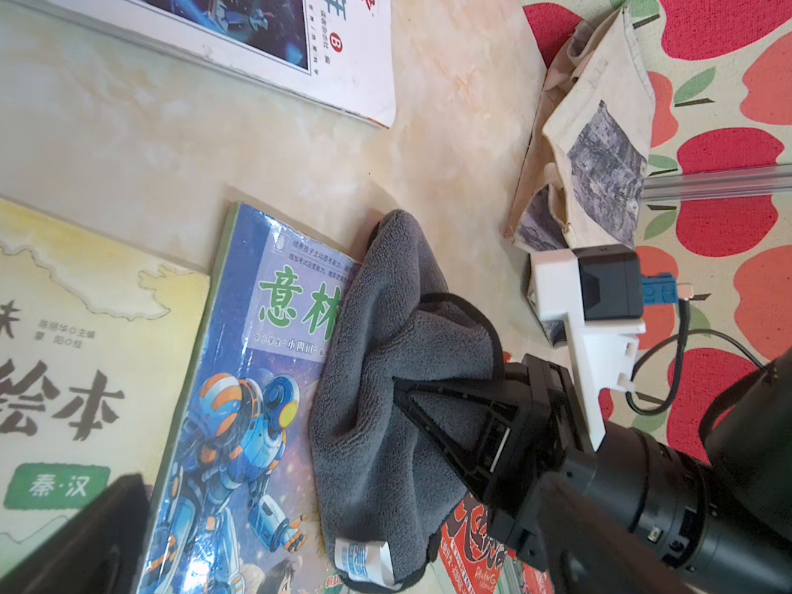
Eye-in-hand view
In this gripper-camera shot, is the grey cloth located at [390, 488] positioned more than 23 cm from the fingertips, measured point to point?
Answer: no
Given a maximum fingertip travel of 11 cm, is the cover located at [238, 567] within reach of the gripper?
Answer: no
